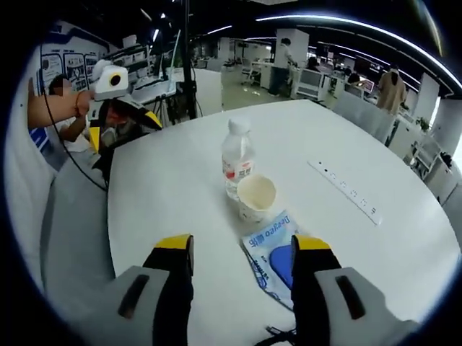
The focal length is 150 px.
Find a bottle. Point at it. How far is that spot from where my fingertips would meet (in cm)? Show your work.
Where the fingertips would meet: pixel (252, 230), depth ≈ 12.8 cm
Bottle: pixel (238, 153), depth ≈ 24.5 cm
Forward = object depth − fingertip depth = 24.5 − 12.8 = 11.7 cm
Right of the fingertips ≈ -1.2 cm
Down from the fingertips ≈ -7.9 cm
Straight-line distance = √(forward² + right² + down²) = √(11.7² + (-1.2)² + (-7.9)²) = 14.2 cm
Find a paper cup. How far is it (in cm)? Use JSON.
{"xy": [255, 189], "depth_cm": 26.7}
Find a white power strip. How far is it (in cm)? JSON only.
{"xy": [364, 205], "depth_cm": 30.4}
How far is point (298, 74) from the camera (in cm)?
234.6
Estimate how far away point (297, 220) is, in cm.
29.1
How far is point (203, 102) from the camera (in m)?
1.998
